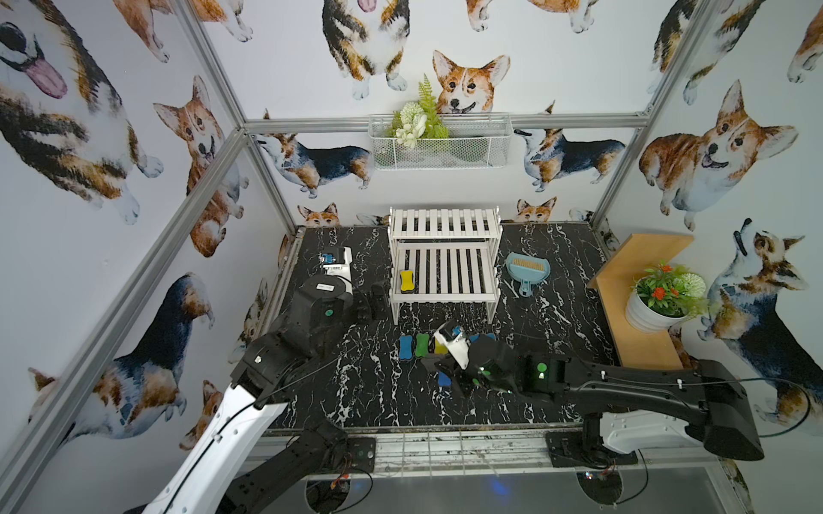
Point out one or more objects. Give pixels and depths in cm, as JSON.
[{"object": "white wooden slatted shelf", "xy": [439, 255], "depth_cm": 98.2}, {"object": "white potted red flower plant", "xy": [659, 301], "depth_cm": 77.7}]
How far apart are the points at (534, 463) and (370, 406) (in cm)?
41.6
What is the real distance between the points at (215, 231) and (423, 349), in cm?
63.3
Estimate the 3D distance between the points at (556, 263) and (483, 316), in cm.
35.0
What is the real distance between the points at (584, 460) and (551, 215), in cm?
82.8
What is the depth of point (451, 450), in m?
0.77
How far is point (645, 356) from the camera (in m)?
0.84
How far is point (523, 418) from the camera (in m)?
0.81
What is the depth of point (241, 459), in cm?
40.7
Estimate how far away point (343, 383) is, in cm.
86.5
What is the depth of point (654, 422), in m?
0.55
